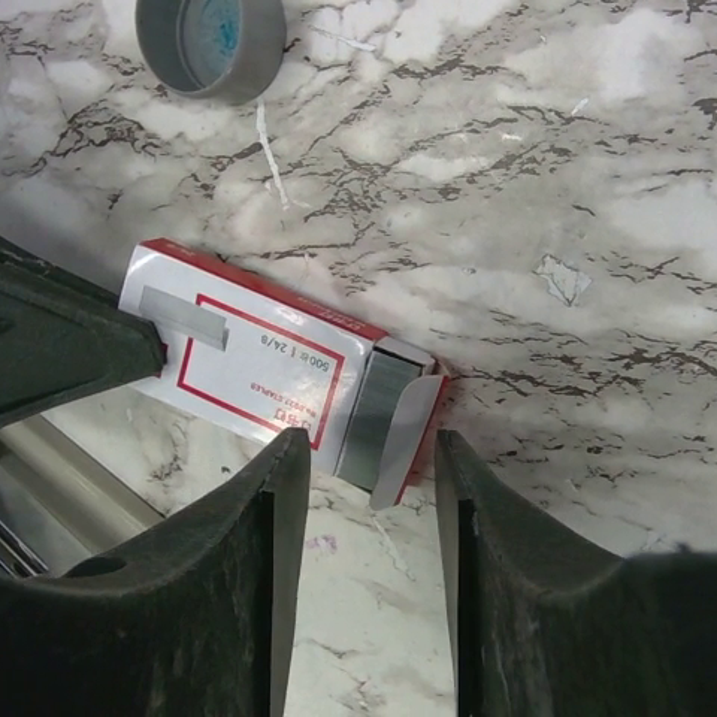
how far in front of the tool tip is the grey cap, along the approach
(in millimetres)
82mm or so.
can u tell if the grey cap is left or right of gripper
The answer is left.
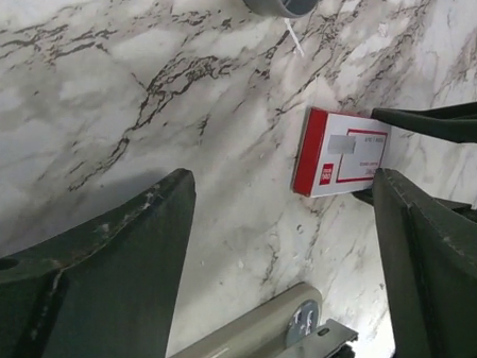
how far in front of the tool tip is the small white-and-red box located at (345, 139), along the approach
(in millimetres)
55mm or so.
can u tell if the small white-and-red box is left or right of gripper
The answer is right.
